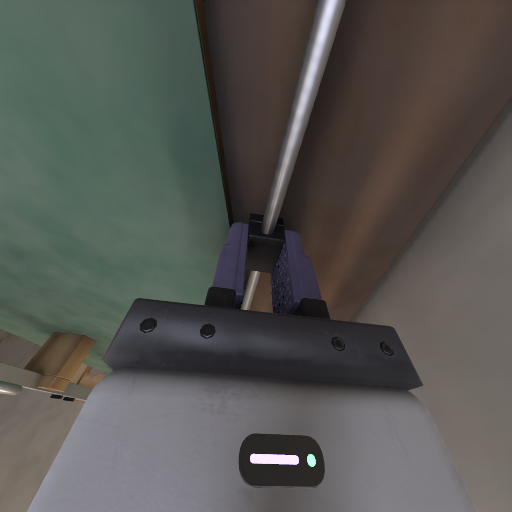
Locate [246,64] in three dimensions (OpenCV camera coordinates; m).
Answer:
(-0.004, -0.077, 0.077)

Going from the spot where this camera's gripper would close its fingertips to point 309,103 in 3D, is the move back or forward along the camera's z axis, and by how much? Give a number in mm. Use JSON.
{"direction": "back", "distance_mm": 64}

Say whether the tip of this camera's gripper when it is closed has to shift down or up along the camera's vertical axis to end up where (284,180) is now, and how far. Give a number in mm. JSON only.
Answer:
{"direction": "up", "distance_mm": 30}

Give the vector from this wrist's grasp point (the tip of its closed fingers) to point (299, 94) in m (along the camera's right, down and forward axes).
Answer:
(0.012, -0.051, -0.065)

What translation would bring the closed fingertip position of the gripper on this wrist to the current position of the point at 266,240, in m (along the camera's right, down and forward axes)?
(0.003, -0.004, -0.020)

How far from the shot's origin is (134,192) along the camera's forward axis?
0.11m

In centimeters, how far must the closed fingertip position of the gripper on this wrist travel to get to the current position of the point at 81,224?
12.7

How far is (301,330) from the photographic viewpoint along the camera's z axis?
6.5 centimetres

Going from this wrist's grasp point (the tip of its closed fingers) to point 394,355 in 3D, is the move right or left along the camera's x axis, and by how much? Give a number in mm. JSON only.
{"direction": "right", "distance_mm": 43}

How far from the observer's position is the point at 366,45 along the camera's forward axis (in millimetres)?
70

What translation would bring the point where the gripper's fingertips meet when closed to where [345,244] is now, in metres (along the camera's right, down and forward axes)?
(0.061, -0.003, 0.007)

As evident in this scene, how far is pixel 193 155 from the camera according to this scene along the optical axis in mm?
93

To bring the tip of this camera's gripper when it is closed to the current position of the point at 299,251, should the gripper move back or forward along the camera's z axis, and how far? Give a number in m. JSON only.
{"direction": "back", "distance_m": 0.026}

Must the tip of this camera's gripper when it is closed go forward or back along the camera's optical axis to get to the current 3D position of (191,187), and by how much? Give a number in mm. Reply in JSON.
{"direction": "back", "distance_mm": 26}

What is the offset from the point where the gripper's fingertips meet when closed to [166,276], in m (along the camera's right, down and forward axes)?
(-0.083, 0.023, 0.039)

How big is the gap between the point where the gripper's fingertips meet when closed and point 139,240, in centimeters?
8.9

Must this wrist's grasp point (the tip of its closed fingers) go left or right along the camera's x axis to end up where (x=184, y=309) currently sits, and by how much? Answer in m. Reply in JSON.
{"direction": "left", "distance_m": 0.027}

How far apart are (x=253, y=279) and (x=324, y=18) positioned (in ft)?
0.41
